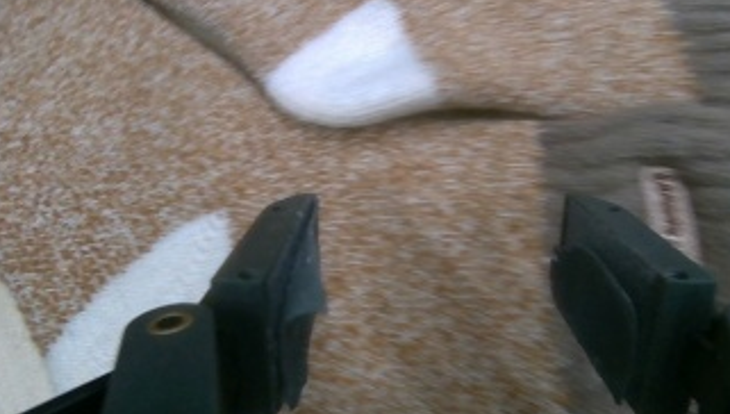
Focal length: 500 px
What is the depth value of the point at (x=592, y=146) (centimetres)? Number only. 13.8
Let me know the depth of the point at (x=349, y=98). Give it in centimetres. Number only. 14.9
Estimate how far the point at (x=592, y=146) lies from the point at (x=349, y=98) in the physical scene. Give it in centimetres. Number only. 7.3
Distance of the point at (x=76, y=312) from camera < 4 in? No
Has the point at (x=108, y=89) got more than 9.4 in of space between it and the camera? No
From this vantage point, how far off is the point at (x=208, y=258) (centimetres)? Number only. 13.3
